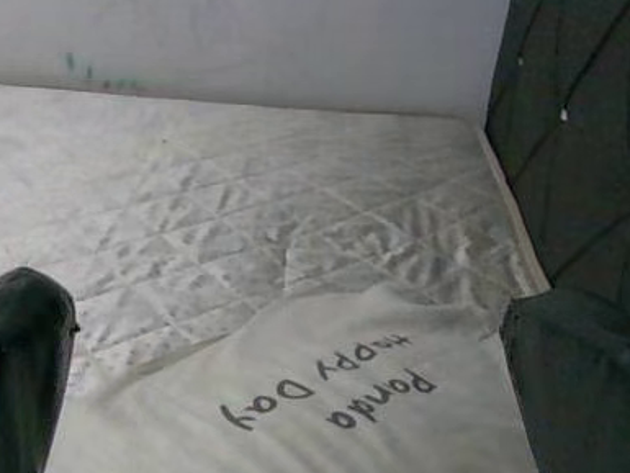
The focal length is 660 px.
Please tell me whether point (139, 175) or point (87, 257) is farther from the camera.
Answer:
point (139, 175)
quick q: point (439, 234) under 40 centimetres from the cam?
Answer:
no
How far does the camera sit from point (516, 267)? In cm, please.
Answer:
85.6
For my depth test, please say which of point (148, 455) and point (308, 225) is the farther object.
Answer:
point (308, 225)
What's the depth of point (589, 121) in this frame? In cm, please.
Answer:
76.4
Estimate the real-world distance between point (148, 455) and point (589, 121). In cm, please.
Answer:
61.3
